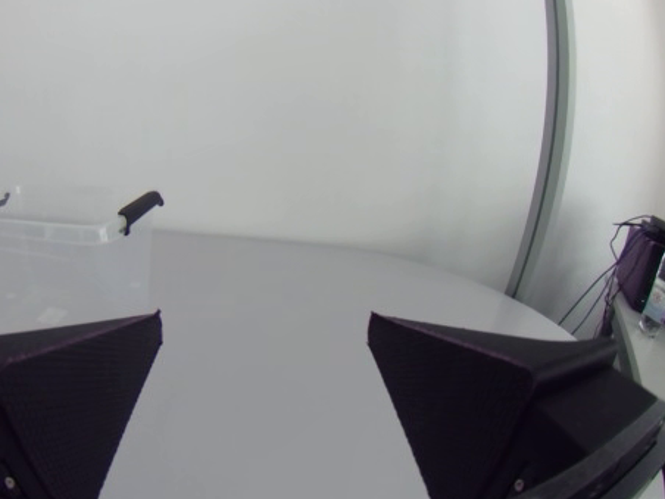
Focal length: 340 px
Determine whether the spot at pixel x=261, y=465 is positioned at a distance of less than 50 cm from the camera. Return a boolean.
Answer:
True
distance from camera to the spot at pixel x=49, y=106?
Answer:
~56.4 cm.
Which is nearer to us in this shot, the spot at pixel x=243, y=421 or the spot at pixel x=196, y=458?
Answer:
The spot at pixel x=196, y=458.
